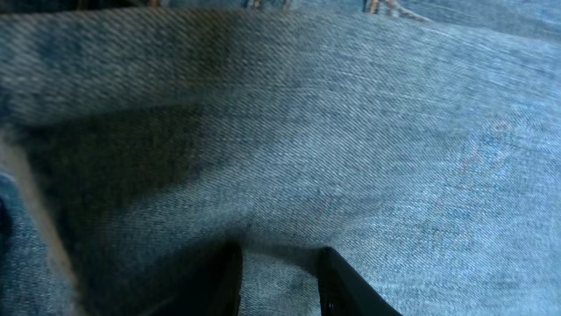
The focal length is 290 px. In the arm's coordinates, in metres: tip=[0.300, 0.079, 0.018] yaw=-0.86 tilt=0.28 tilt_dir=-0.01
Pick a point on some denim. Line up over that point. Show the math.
Denim: pixel (291, 132)
Spot straight below the gripper: (278, 259)
Error right in the image: about 0.004 m
Error up in the image: about 0.043 m
Image right, in the arm's axes = (cos(yaw), sin(yaw)) = (cos(-0.86), sin(-0.86)) = (0.652, -0.758)
Image up, in the arm's axes = (-sin(yaw), cos(yaw)) = (0.758, 0.652)
Move = error right * image right + error up * image up = 0.004 * (0.652, -0.758) + 0.043 * (0.758, 0.652) = (0.035, 0.025) m
Target = tip + move = (0.300, 0.079) + (0.035, 0.025) = (0.335, 0.104) m
Length of the move = sqrt(0.035^2 + 0.025^2) = 0.043 m
Lined up already (within 0.02 m)? 0.043 >= 0.02, so no
